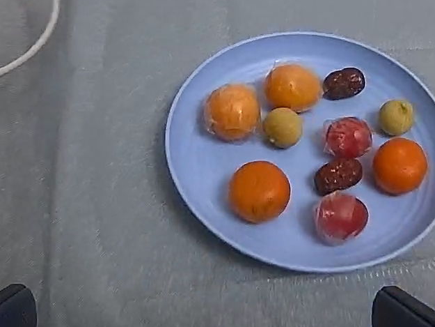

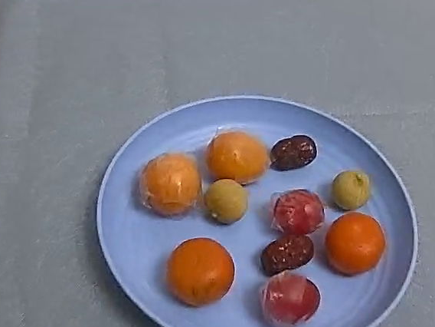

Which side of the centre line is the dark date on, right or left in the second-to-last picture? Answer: right
